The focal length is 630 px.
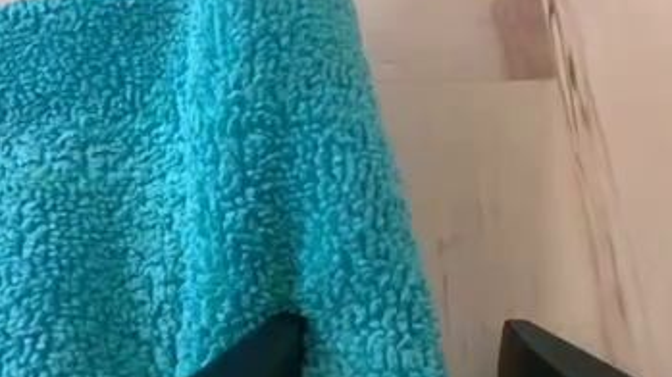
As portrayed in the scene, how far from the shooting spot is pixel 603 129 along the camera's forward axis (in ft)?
0.438

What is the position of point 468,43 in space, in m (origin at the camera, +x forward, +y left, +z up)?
(0.150, -0.032, 0.034)

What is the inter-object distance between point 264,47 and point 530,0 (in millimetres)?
72

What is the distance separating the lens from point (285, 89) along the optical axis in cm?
12.0

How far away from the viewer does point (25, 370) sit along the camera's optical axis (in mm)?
111

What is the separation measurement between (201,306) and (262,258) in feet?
0.046

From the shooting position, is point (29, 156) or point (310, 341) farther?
point (29, 156)

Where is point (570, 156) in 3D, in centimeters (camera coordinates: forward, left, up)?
(13.1, -5.0, 0.7)

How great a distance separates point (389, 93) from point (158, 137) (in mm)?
53

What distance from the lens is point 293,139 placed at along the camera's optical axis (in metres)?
0.116

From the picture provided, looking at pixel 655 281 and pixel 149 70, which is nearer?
pixel 655 281

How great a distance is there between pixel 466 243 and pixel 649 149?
45 millimetres

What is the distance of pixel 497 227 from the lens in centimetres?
12.4

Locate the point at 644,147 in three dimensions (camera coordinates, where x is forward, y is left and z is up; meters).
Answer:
(0.130, -0.065, 0.009)

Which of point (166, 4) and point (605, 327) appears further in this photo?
point (166, 4)

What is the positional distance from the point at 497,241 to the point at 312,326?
0.140ft

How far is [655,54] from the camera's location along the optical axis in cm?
14.4

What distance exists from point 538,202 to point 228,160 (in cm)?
6.2

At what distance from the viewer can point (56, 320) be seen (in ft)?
0.380

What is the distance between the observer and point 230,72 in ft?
0.400

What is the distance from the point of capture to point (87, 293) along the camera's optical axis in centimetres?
12.0
